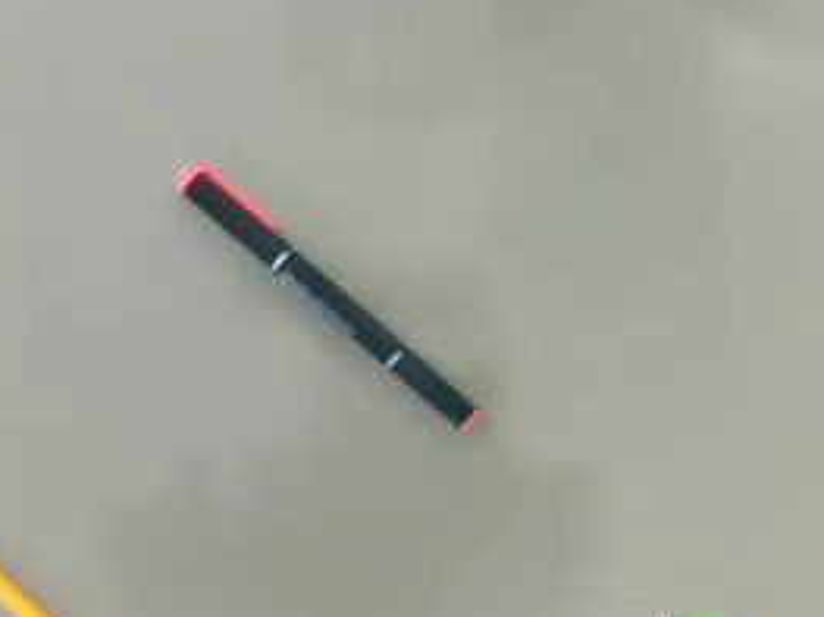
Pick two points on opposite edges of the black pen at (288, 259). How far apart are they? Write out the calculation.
Physical size: about 13.7 cm
Edge pixels: (183, 169), (478, 421)
Size in pixels = sqrt((478 - 183)^2 + (421 - 169)^2) = 388 px
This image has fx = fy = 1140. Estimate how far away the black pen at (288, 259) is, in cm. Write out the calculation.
Distance from the camera = focal length * physical size / size in pixels = 1140 * 13.7 / 388 = 40.3 cm
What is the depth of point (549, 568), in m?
0.395
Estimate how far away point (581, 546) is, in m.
0.394
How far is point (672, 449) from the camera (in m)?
0.393
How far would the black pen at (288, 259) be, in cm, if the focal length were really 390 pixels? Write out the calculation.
Distance from the camera = focal length * physical size / size in pixels = 390 * 13.7 / 388 = 13.8 cm
